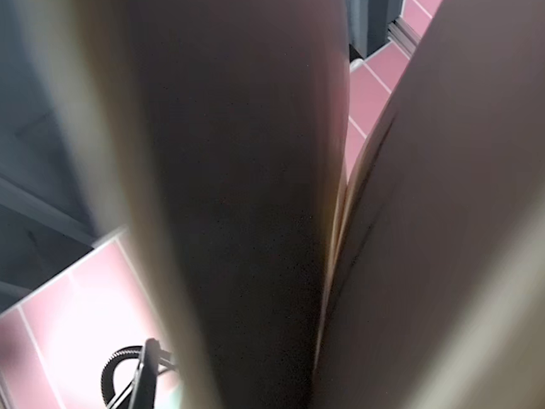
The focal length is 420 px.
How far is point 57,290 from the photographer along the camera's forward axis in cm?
89.2

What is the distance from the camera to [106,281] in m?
0.88

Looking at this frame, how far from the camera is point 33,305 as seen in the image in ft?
2.92

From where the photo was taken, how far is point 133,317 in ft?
2.76

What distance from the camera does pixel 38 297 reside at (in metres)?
0.89

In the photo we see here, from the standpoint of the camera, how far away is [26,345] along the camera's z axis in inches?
33.89
